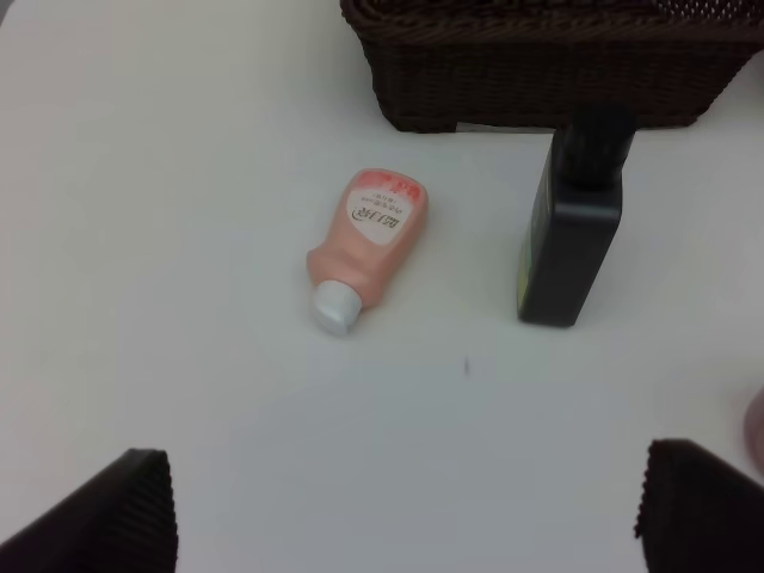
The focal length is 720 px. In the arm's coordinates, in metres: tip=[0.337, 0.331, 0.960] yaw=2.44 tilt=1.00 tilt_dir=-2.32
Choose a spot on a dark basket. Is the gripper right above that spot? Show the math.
Dark basket: at (537, 71)
Spot straight below the gripper: below the picture
Gap right in the picture ~ 0.111 m
Gap up in the picture ~ 0.343 m
Picture right, in the arm's axes = (cos(yaw), sin(yaw)) = (cos(2.44), sin(2.44)) = (-0.764, 0.645)
Picture up, in the arm's axes = (-sin(yaw), cos(yaw)) = (-0.645, -0.764)
Move = gap right * picture right + gap up * picture up = 0.111 * (-0.764, 0.645) + 0.343 * (-0.645, -0.764) = (-0.306, -0.190) m
New position = tip + move = (0.337, 0.331) + (-0.306, -0.190) = (0.031, 0.141) m
Distance to move = sqrt((-0.306)**2 + (-0.190)**2) = 0.360 m
Lined up (within 0.02 m)? 0.360 >= 0.02, so no
